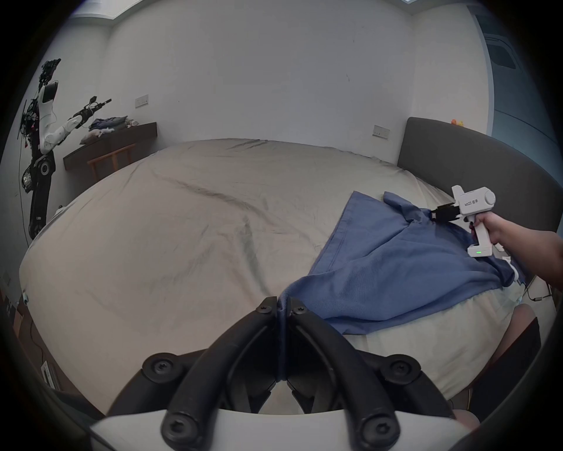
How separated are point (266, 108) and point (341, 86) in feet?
2.039

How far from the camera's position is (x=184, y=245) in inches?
9.15

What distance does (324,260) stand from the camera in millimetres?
229

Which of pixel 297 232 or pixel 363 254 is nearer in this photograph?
pixel 363 254

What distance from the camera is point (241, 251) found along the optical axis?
0.236 metres

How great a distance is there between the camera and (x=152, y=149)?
1163 mm

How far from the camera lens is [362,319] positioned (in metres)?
0.151

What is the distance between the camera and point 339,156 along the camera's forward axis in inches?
38.86

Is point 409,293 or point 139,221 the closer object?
point 409,293

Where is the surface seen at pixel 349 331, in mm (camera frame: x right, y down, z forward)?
(71, 111, 144)

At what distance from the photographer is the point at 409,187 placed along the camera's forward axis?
644 mm

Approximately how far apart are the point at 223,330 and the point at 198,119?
1487 millimetres

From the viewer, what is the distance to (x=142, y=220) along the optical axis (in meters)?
0.268

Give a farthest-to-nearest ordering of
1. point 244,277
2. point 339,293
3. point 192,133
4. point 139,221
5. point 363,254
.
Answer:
point 192,133 → point 139,221 → point 363,254 → point 244,277 → point 339,293

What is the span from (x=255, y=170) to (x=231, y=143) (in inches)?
25.73

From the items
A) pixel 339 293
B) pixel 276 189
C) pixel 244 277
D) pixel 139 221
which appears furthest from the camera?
pixel 276 189

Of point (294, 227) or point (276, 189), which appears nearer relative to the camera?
point (294, 227)

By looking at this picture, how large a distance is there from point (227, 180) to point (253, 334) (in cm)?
45.2

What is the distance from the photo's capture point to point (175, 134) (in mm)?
1118

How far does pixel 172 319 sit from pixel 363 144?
159.1cm

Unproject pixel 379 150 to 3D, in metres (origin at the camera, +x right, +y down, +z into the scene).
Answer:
(0.879, -0.687, 1.246)

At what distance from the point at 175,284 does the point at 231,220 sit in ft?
0.502

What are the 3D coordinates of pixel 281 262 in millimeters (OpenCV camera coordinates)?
(-1, 50, 224)
